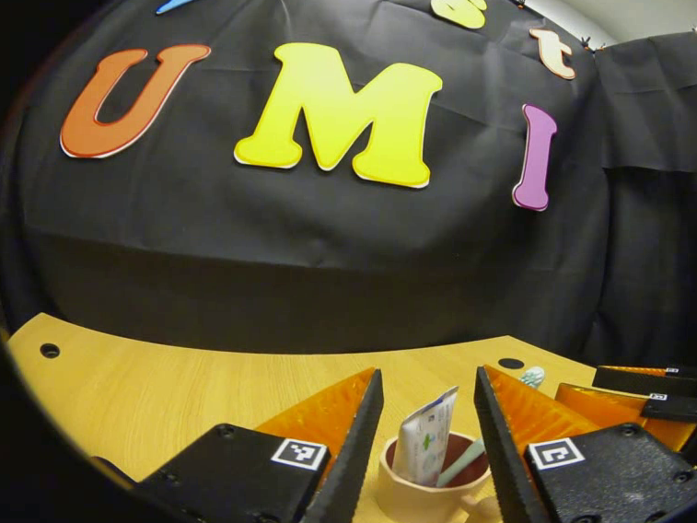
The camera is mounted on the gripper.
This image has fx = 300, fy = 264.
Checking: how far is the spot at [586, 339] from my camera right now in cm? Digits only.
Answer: 67
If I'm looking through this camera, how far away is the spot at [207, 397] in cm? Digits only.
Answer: 31
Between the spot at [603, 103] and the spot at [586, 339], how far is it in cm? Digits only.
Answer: 95
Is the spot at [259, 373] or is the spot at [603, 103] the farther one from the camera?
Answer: spot at [603, 103]
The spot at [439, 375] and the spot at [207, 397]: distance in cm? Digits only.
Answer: 35
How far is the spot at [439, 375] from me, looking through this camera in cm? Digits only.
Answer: 42
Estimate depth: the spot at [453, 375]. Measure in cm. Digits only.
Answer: 42
